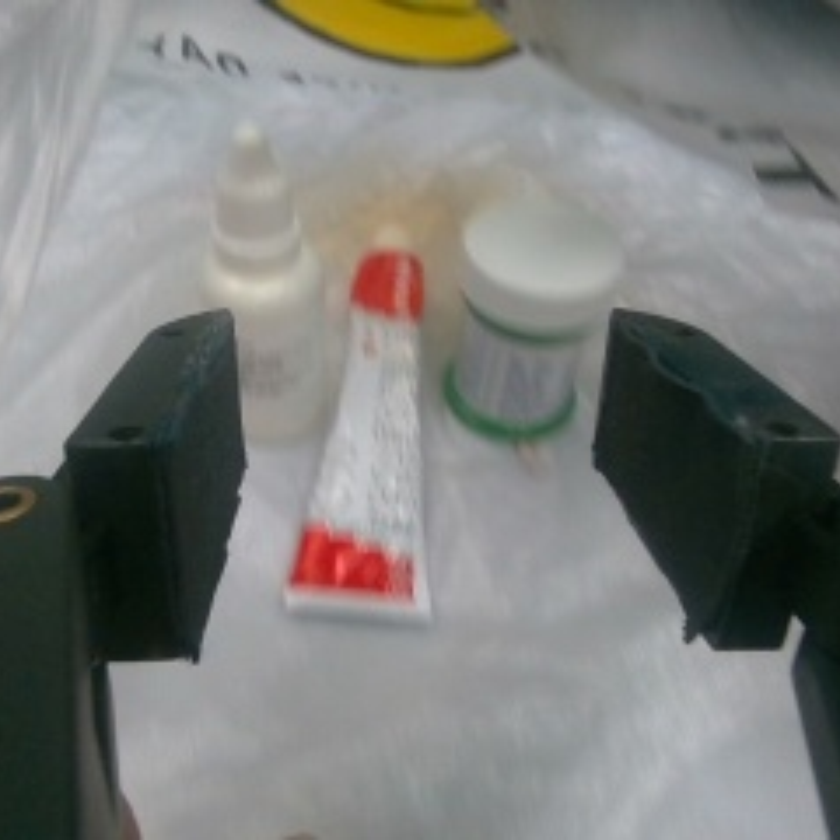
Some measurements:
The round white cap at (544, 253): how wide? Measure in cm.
4 centimetres.
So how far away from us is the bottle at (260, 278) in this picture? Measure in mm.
183 millimetres.
